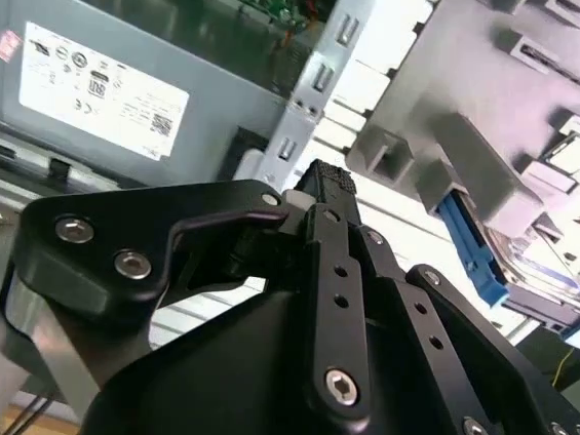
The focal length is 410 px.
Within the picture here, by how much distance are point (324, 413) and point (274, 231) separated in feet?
0.194

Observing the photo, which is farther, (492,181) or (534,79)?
(534,79)

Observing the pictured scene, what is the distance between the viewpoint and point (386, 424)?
7.1cm

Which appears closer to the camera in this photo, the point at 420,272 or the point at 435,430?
the point at 435,430

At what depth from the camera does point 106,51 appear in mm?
189

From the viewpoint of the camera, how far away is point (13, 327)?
83mm

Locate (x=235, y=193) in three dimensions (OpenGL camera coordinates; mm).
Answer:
(-15, 7, -112)

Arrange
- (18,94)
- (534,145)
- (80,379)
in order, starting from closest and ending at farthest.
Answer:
(80,379) < (18,94) < (534,145)

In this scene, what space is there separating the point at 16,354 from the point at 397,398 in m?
0.077

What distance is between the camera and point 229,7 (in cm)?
30.2

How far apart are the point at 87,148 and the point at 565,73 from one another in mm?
344

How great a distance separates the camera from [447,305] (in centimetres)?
11.1

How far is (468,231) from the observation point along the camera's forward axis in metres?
0.303

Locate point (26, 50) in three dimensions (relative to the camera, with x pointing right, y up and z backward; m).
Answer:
(-0.125, 0.079, -0.191)

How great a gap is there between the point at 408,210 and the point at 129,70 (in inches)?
11.72

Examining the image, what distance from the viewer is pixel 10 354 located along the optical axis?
8.6 centimetres

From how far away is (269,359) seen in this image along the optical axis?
0.076 meters

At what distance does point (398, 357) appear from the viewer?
0.291 ft

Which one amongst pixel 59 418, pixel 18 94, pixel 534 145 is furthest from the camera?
pixel 59 418

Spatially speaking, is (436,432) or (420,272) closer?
(436,432)

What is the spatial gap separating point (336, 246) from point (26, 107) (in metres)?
0.187

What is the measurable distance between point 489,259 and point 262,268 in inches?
8.29

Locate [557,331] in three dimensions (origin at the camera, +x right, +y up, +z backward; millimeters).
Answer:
(184, -79, -273)
